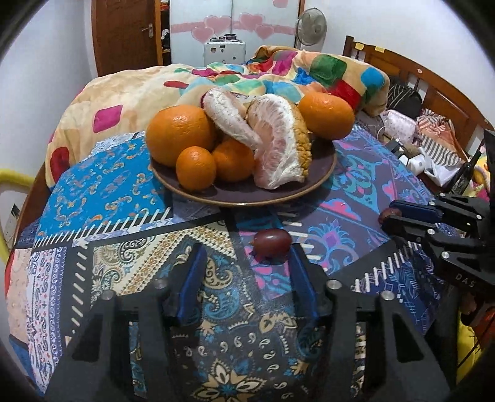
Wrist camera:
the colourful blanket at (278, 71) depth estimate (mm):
731
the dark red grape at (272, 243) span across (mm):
25
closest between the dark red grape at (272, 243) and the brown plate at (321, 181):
dark red grape
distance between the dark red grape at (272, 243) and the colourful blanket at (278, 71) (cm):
88.3
